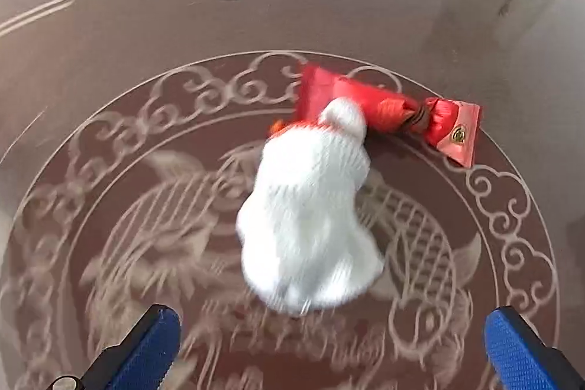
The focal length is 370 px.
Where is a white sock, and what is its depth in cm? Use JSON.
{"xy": [310, 220], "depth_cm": 14.9}
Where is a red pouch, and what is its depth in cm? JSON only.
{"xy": [387, 109], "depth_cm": 19.4}
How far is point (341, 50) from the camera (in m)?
0.242
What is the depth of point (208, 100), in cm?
21.2
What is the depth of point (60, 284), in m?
0.162
